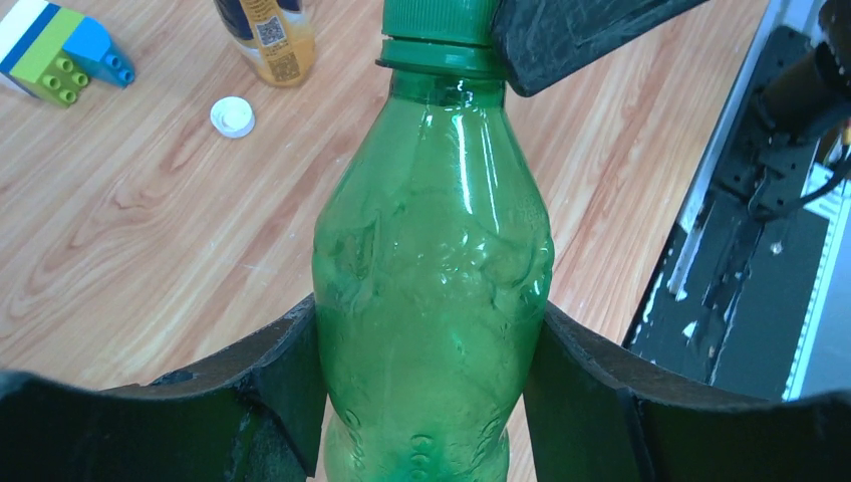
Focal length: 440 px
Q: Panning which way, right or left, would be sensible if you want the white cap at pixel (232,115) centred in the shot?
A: left
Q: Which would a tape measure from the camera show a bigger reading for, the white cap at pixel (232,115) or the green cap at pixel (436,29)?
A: the white cap
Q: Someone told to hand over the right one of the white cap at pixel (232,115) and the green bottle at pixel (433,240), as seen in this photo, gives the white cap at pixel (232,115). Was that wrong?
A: yes
